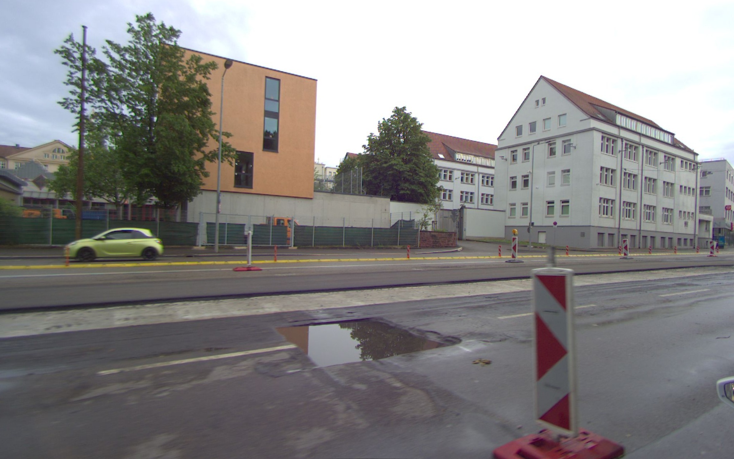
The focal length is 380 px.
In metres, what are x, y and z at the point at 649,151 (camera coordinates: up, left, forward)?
(10.73, -40.36, 53.84)

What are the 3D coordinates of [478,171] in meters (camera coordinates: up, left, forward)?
(11.54, -23.10, 78.50)

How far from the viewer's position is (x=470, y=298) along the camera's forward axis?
8626 mm

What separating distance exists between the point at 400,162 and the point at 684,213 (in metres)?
48.9

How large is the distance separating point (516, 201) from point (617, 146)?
45.7 feet

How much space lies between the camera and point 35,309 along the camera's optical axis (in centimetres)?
665

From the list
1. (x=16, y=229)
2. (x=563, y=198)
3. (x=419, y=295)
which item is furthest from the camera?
(x=563, y=198)

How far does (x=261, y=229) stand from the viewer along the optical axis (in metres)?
26.2

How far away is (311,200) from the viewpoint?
110 ft

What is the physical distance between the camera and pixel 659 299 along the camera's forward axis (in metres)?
8.78

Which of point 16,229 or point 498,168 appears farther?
point 498,168

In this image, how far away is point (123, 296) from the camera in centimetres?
758

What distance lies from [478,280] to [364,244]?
61.9 feet

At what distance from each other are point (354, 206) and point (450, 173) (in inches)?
1749

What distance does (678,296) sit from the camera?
30.6 feet

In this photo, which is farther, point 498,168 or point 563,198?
point 498,168

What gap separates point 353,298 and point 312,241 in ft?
65.7

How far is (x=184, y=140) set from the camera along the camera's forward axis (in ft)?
72.5

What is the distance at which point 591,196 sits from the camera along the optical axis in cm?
4572

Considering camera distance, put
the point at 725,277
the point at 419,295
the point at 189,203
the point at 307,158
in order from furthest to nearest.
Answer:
1. the point at 307,158
2. the point at 189,203
3. the point at 725,277
4. the point at 419,295

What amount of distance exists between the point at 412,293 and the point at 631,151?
185ft

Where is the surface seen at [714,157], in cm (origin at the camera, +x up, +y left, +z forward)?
(1378, -6957, 7526)

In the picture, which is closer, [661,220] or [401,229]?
[401,229]
